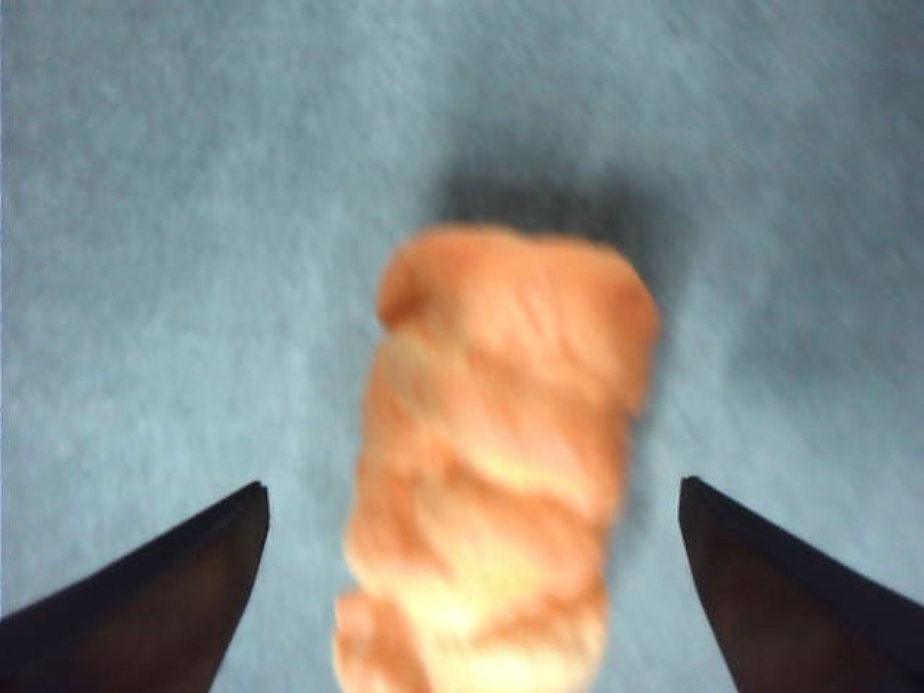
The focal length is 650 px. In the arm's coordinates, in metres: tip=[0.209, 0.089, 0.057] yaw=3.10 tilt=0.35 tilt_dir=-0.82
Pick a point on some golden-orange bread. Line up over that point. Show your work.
Golden-orange bread: at (497, 464)
Where the gripper would land: (478, 500)
Error right in the image ≈ 0.005 m
Error up in the image ≈ 0.010 m
Image right, in the arm's axes = (cos(yaw), sin(yaw)) = (cos(3.10), sin(3.10)) = (-0.999, 0.042)
Image up, in the arm's axes = (-sin(yaw), cos(yaw)) = (-0.042, -0.999)
Move = error right * image right + error up * image up = 0.005 * (-0.999, 0.042) + 0.010 * (-0.042, -0.999) = (-0.005, -0.010) m
New position = tip + move = (0.209, 0.089) + (-0.005, -0.010) = (0.204, 0.079) m
Length of the move = sqrt((-0.005)^2 + (-0.010)^2) = 0.011 m
Lined up before moving (within 0.02 m)? 0.011 < 0.02, so yes
